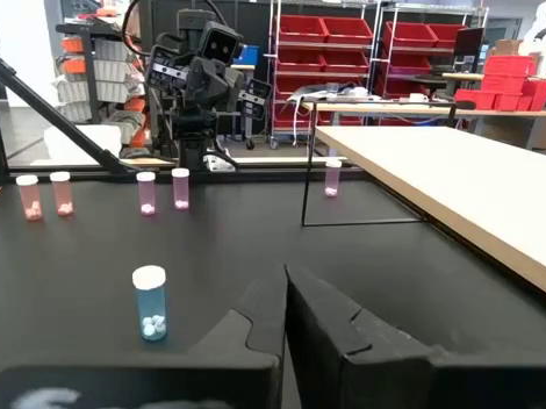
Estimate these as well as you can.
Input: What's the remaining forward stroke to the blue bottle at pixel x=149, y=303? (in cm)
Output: 17.0
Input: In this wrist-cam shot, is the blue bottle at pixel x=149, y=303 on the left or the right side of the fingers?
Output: left
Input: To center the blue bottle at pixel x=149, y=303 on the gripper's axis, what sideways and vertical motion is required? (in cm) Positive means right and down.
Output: -9.1, 12.6
